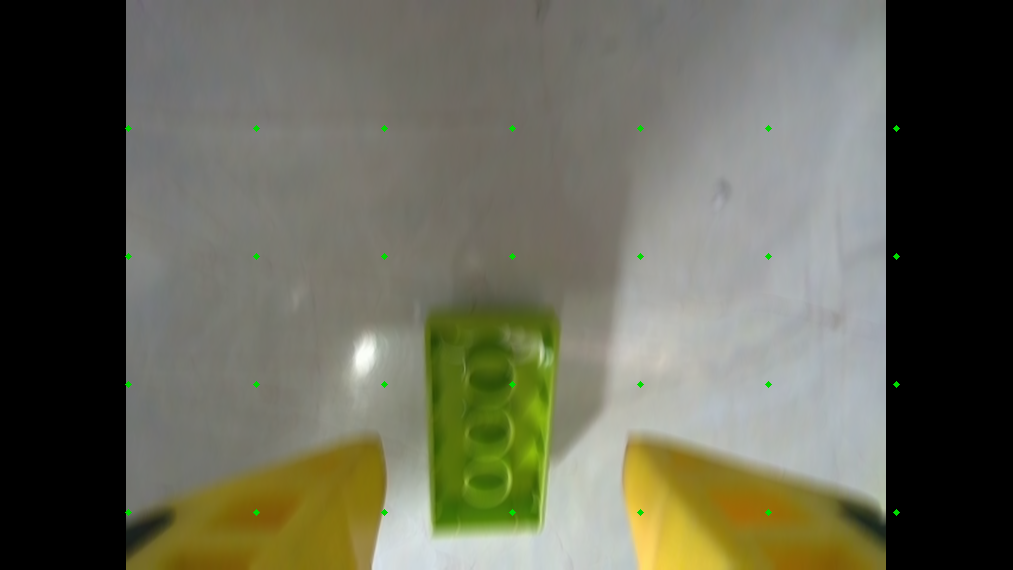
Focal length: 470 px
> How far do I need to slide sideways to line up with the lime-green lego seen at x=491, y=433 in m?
Left by 0.003 metres
